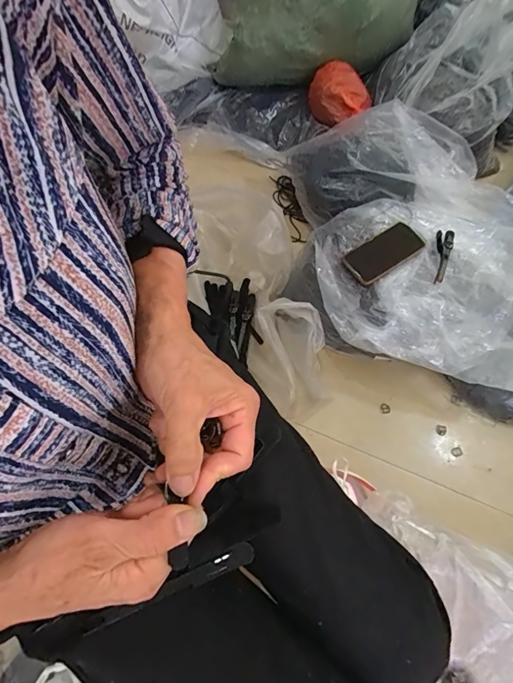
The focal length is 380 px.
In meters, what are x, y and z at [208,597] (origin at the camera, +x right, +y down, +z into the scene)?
(-0.040, 0.215, 0.318)

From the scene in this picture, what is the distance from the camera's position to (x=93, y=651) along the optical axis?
0.296m

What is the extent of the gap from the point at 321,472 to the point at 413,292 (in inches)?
18.45

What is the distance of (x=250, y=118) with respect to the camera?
1.062 m

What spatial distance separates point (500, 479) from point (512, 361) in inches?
10.29

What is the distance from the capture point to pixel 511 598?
0.495 meters

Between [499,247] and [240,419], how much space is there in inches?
31.55

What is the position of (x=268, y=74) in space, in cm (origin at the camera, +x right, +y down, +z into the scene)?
(3.3, -71.0, 100.7)

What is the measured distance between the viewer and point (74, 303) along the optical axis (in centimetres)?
18.4

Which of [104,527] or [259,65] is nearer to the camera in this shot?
[104,527]

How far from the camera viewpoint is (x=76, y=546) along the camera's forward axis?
19.6 cm

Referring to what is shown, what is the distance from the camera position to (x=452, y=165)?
0.864 meters

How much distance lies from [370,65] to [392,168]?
45.4cm

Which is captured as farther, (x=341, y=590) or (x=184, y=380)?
(x=341, y=590)

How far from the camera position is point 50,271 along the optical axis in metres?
0.170

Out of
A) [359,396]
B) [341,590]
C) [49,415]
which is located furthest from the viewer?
[359,396]

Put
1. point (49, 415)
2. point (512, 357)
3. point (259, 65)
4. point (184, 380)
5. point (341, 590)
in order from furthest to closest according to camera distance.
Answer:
point (259, 65), point (512, 357), point (341, 590), point (184, 380), point (49, 415)

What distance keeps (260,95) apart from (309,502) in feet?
3.572

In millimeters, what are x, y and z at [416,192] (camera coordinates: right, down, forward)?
(361, -337, 860)

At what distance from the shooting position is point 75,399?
208 millimetres

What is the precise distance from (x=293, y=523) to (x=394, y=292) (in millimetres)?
508

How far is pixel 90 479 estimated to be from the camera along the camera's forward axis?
10.87 inches

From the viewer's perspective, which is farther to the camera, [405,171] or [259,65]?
[259,65]
